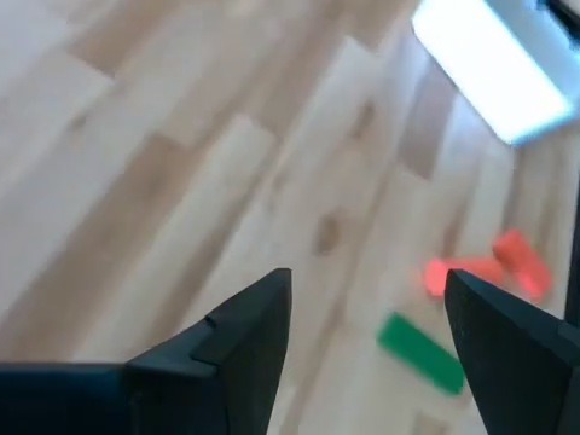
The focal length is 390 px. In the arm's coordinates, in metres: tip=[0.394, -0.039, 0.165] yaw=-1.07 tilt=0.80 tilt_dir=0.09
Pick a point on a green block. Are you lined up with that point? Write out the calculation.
Green block: at (402, 338)
Going straight down, the gripper lands at: (254, 338)
Error right in the picture ~ 0.111 m
Error up in the picture ~ 0.002 m
Picture right, in the arm's axes = (cos(yaw), sin(yaw)) = (cos(-1.07), sin(-1.07)) = (0.480, -0.877)
Picture up, in the arm's axes = (-sin(yaw), cos(yaw)) = (0.877, 0.480)
Move = error right * picture right + error up * picture up = 0.111 * (0.480, -0.877) + 0.002 * (0.877, 0.480) = (0.055, -0.096) m
Goal = tip + move = (0.394, -0.039) + (0.055, -0.096) = (0.449, -0.135) m
Distance to move = sqrt(0.055**2 + (-0.096)**2) = 0.111 m
Lined up (within 0.02 m)? 0.111 >= 0.02, so no
